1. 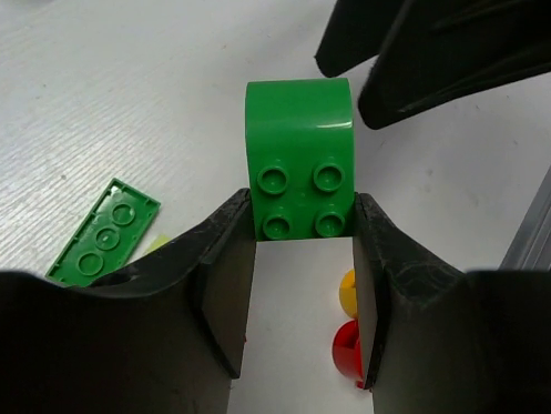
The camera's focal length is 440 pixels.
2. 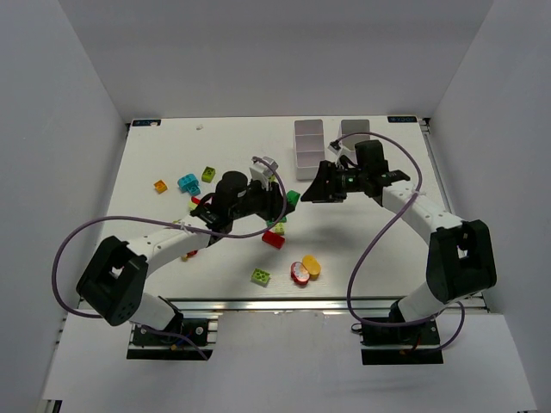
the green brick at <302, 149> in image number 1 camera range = 12.7 centimeters
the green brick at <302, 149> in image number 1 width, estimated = 3.1 centimeters
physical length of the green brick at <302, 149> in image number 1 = 5.0 centimeters
